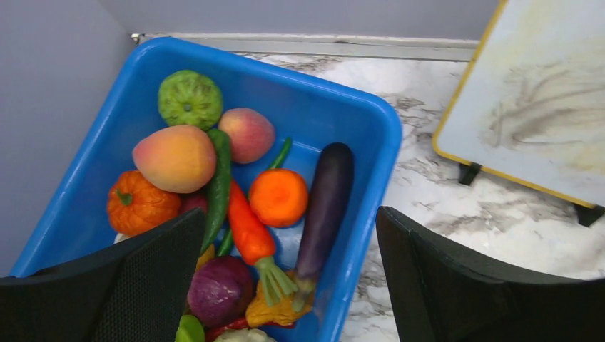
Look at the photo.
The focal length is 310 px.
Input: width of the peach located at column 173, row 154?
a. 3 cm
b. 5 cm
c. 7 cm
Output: c
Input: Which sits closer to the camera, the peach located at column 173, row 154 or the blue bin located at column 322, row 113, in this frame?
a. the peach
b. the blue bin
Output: a
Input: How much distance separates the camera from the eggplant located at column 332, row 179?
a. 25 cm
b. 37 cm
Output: b
